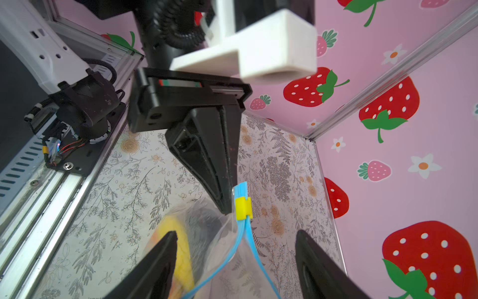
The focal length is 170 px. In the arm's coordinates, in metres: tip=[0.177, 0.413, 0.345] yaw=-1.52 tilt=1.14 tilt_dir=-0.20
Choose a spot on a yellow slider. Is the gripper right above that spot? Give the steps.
Yellow slider: pixel (243, 206)
Going straight down, the gripper lands at: (157, 262)
Offset right in the picture ≈ 0.012 m
Offset up in the picture ≈ 0.022 m
Picture right, in the arm's axes = (cos(yaw), sin(yaw)) = (cos(-1.52), sin(-1.52)) = (0.051, -0.999)
Picture up, in the arm's axes = (-sin(yaw), cos(yaw)) = (0.999, 0.051)
Move = offset right × picture right + offset up × picture up = 0.012 × (0.051, -0.999) + 0.022 × (0.999, 0.051) = (0.023, -0.011) m
New position = tip + move = (0.177, 0.413) + (0.023, -0.011) = (0.200, 0.402) m
Length of the move = √(0.023² + (-0.011)²) = 0.025 m
Lined up (within 0.02 m)? 0.025 ≥ 0.02, so no
